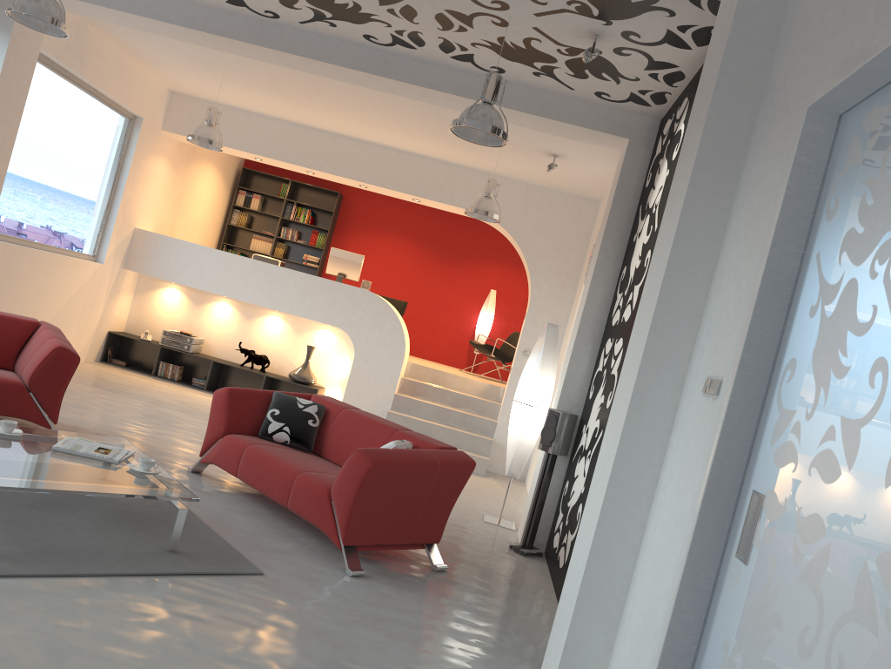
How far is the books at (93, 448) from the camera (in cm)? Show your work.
Endpoints: (57, 442), (128, 457)
True size ≈ 40.3 cm
Size in pixels = √((128 − 57)² + (457 − 442)²) = 73 px
Focal length ≈ 770 px
Depth = focal length × true size ÷ size in pixels = 770 × 40.3 ÷ 73 = 425.1 cm
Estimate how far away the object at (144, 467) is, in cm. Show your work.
Endpoints: (129, 463), (162, 470)
True size ≈ 18.2 cm
Size in pixels = √((162 − 129)² + (470 − 463)²) = 34 px
Depth = focal length × true size ÷ size in pixels = 770 × 18.2 ÷ 34 = 412.2 cm
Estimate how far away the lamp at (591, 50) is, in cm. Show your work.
Endpoints: (597, 37), (583, 59)
True size ≈ 16.4 cm
Size in pixels = √((597 − 583)² + (59 − 37)²) = 26 px
Depth = focal length × true size ÷ size in pixels = 770 × 16.4 ÷ 26 = 485.7 cm
